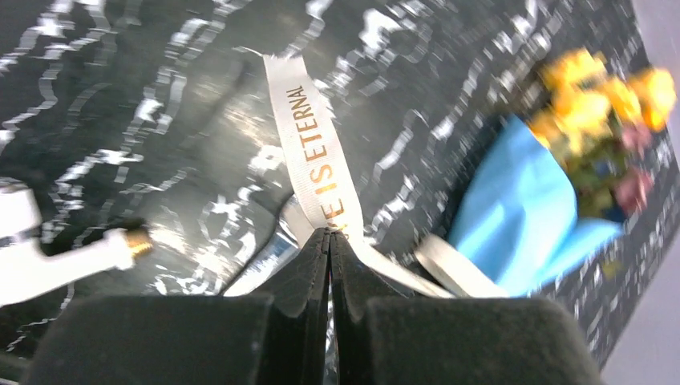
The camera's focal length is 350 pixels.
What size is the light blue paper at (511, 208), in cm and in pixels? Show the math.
True span: about 14.8 cm
Edge pixels: (476, 172), (571, 270)
Apparent span = sqrt((571 - 476)^2 + (270 - 172)^2) = 136 px
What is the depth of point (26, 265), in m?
0.195
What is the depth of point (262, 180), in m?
0.283
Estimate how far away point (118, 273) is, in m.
0.246
